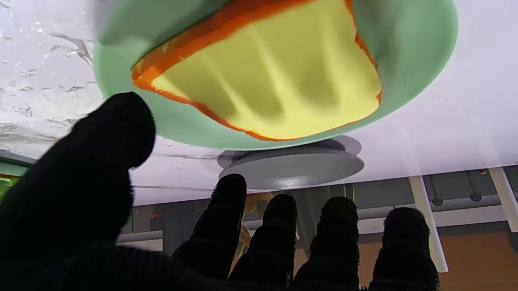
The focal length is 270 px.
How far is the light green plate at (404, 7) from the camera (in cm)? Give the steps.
Physical span ≈ 15.7 cm
Edge pixels: (95, 48), (452, 48)
Apparent span = 452 - 95 = 357 px
Distance from the camera = focal length · physical span / apparent span = 270 · 15.7 / 357 = 11.9 cm
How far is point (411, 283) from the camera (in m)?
0.094
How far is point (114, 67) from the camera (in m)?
0.128
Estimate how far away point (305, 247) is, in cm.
53.3
